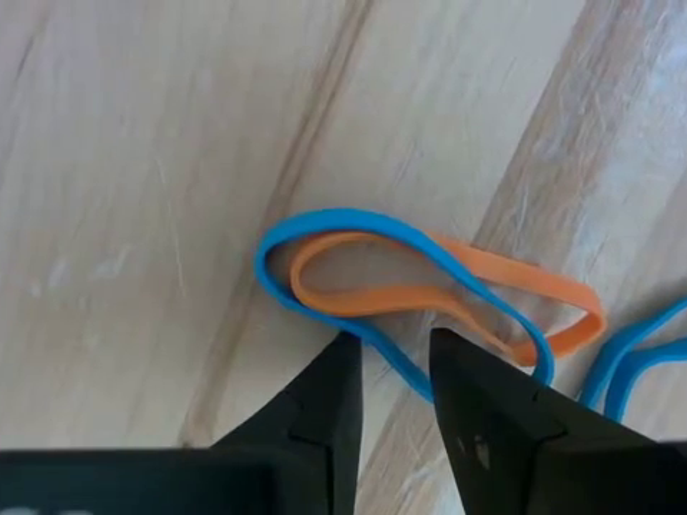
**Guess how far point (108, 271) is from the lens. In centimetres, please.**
8.2 cm

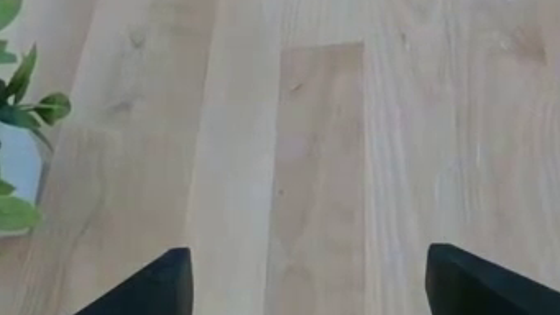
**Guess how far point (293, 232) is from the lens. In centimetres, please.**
26.3 cm

